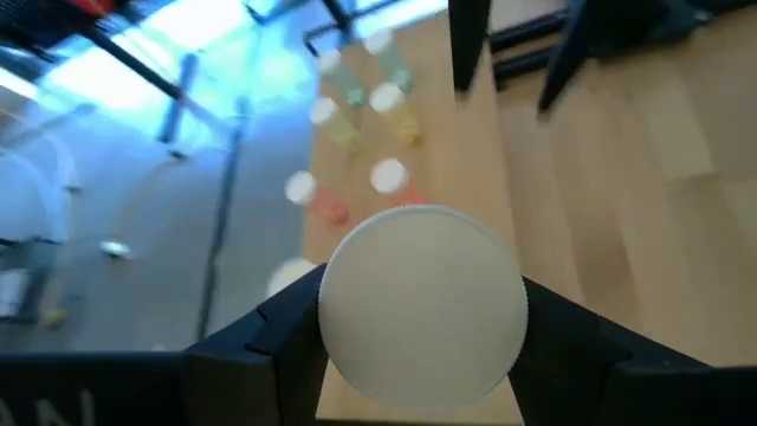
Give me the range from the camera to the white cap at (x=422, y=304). 9.3 cm
